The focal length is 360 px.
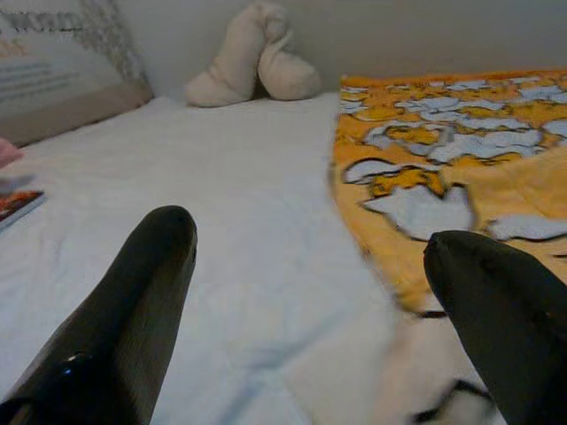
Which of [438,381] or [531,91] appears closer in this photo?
[438,381]

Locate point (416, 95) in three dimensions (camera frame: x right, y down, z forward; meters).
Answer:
(0.378, -0.325, 1.009)

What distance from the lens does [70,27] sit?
1107 mm

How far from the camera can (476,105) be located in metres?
0.854

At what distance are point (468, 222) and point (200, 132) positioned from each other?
0.687m

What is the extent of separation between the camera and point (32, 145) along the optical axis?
3.015ft

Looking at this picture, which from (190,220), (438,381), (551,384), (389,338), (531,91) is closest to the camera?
(551,384)

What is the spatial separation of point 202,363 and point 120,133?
2.777ft

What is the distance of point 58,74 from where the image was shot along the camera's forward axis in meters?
1.011

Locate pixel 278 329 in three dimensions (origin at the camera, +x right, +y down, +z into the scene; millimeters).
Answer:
(-3, 99, 300)

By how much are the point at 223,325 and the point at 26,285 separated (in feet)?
0.764

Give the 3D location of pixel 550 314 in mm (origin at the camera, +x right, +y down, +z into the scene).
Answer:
(47, 18, 63)

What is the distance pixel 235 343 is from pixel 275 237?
0.151m

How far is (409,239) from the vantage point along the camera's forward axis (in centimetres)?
36.1

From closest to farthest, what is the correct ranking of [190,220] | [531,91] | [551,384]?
1. [551,384]
2. [190,220]
3. [531,91]

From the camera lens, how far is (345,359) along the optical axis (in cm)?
27.0

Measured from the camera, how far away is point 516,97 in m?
0.884

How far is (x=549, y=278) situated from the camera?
0.070m

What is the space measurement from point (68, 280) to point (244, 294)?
0.648 feet

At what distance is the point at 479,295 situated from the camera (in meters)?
0.079

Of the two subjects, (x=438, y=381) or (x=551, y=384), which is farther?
(x=438, y=381)

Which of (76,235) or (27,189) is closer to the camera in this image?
(76,235)

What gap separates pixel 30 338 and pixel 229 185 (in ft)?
1.072
